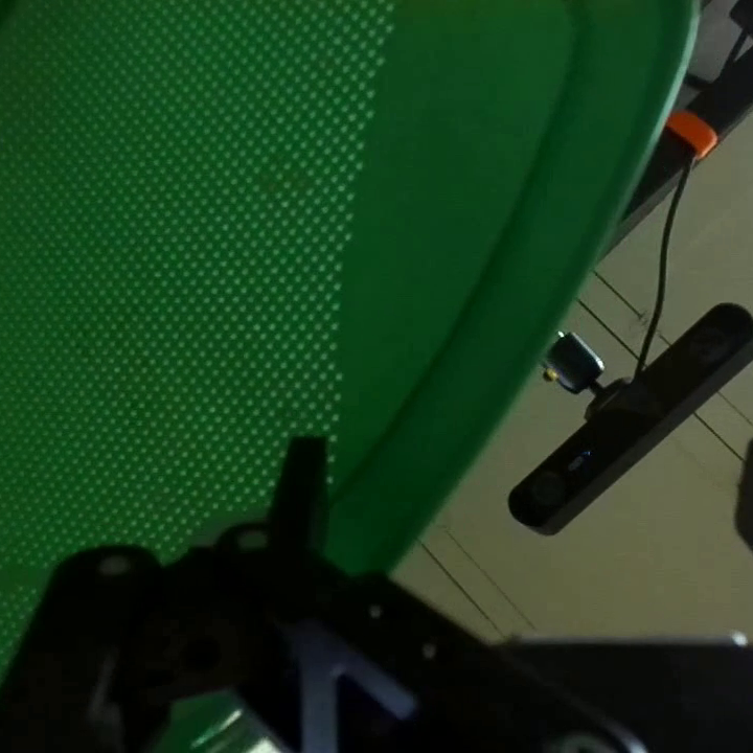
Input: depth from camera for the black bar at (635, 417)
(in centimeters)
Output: Roughly 42.9 cm
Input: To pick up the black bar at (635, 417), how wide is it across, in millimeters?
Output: Roughly 42 mm
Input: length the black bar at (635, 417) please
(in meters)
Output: Roughly 0.170 m
